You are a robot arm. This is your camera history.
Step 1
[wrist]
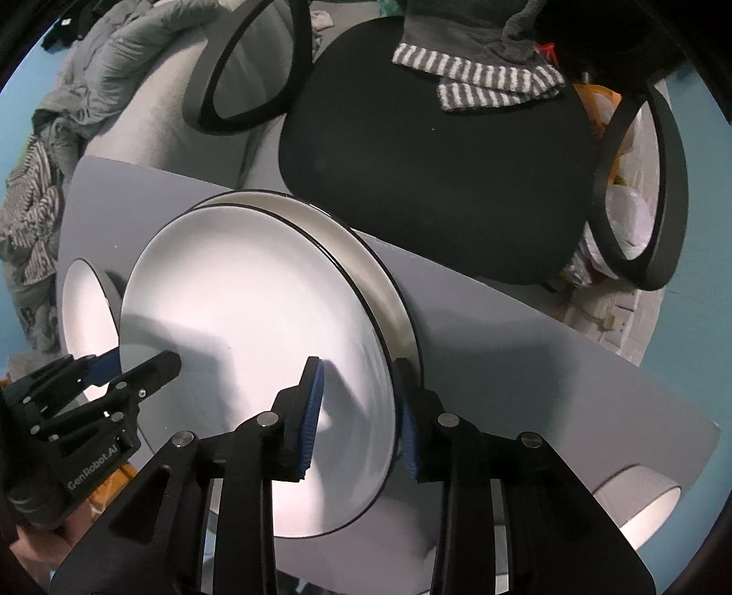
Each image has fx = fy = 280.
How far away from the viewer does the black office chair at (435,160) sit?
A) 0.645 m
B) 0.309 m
B) 0.309 m
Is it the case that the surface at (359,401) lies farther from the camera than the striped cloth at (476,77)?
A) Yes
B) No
B) No
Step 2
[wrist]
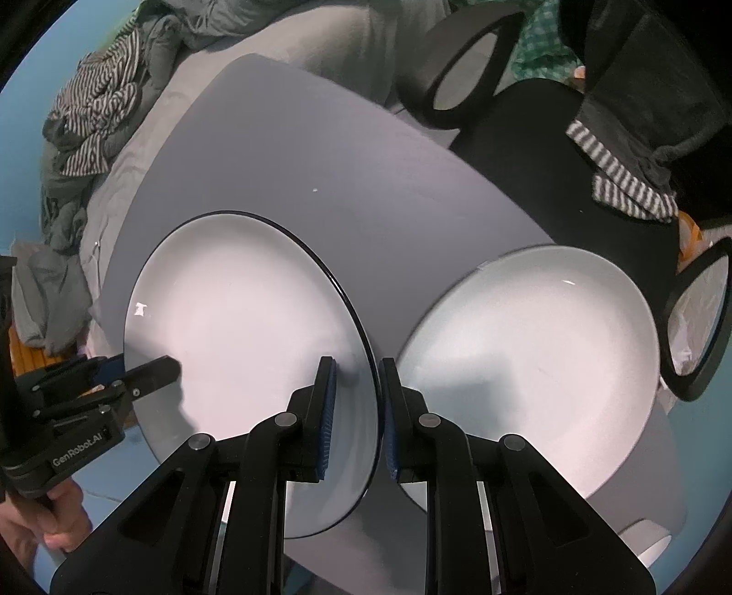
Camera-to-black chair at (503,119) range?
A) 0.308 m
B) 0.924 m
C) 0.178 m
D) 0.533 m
A) 0.308 m
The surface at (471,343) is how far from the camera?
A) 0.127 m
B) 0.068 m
A) 0.127 m
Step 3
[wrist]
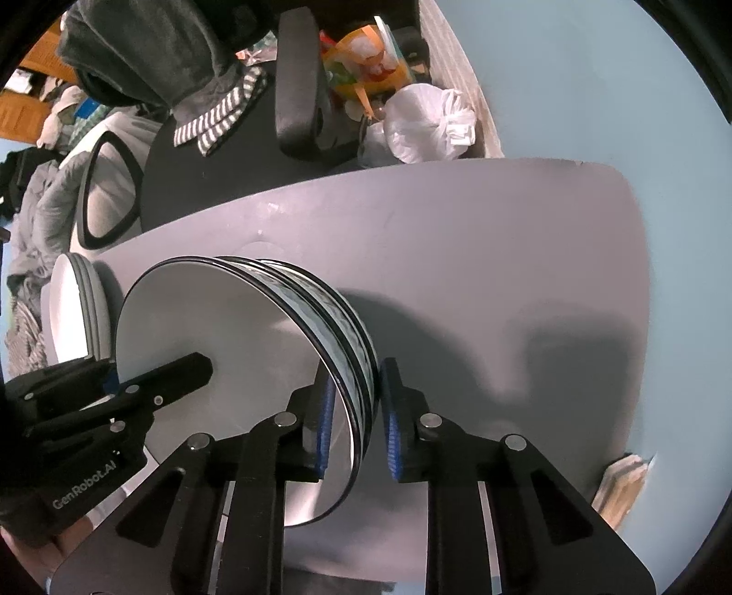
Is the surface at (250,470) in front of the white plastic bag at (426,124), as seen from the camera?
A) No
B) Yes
B) Yes
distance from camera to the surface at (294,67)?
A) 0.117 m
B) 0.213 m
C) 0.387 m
B) 0.213 m
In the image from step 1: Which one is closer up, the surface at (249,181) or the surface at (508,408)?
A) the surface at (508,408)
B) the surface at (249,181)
A) the surface at (508,408)
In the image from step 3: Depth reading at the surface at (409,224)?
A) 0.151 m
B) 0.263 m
A) 0.151 m
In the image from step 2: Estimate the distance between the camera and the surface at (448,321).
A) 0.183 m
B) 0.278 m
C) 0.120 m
C) 0.120 m
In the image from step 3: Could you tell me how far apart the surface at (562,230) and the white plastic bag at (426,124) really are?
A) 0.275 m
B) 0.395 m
B) 0.395 m
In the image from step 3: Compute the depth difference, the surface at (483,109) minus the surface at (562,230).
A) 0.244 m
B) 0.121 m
A) 0.244 m
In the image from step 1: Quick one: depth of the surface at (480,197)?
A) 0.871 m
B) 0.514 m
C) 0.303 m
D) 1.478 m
C) 0.303 m
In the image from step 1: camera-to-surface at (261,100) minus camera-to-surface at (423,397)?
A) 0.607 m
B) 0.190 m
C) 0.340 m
A) 0.607 m
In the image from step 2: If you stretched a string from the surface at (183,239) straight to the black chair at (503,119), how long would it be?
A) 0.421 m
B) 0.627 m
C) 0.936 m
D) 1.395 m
A) 0.421 m
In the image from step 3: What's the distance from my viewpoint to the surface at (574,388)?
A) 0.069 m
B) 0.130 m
B) 0.130 m
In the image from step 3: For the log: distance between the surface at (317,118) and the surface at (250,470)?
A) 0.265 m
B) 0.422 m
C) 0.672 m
A) 0.265 m
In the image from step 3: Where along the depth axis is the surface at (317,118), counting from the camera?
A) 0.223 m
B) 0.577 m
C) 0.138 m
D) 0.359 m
A) 0.223 m
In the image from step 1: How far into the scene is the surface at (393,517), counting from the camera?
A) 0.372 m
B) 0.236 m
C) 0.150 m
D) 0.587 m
C) 0.150 m
